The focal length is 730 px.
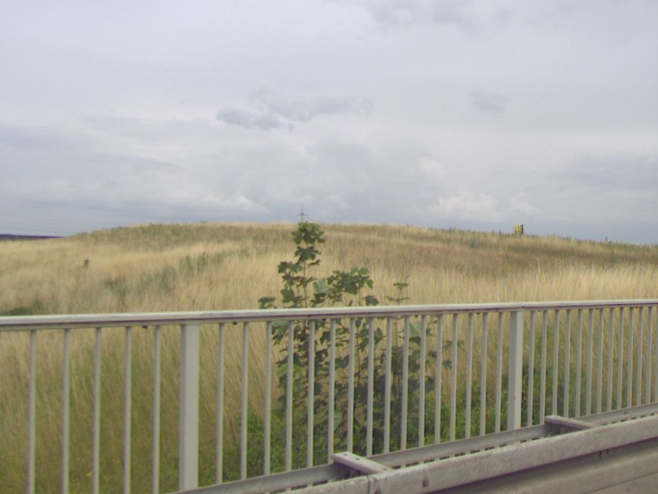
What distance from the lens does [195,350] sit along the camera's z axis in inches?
139

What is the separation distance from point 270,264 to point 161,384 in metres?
10.0

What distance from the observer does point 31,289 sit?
31005 millimetres

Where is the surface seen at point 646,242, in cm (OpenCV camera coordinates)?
(1942, -27, 4250)

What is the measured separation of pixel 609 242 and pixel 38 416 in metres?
35.7

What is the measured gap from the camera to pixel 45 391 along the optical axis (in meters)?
15.7

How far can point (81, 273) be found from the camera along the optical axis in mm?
32259

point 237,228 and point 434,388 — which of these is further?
point 237,228

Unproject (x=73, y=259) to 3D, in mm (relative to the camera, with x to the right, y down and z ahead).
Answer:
(-13331, 726, 40956)

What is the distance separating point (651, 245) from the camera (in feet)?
138

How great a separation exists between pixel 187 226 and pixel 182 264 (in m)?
28.2

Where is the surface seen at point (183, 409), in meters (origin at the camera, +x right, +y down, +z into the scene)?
(-2.24, 2.46, 11.76)

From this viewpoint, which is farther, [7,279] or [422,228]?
[422,228]

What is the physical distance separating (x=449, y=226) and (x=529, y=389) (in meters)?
48.3

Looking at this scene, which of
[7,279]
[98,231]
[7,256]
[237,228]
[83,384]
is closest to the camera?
[83,384]

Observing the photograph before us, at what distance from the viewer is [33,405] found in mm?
15887

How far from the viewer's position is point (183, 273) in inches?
1109

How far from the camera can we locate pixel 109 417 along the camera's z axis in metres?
13.8

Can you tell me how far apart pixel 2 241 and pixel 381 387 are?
2325 inches

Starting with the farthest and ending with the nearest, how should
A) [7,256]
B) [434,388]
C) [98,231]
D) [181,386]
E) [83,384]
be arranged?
[98,231], [7,256], [83,384], [181,386], [434,388]

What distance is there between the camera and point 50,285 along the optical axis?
1156 inches

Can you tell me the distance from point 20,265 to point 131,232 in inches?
593

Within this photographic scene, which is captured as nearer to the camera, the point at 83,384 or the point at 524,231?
the point at 83,384
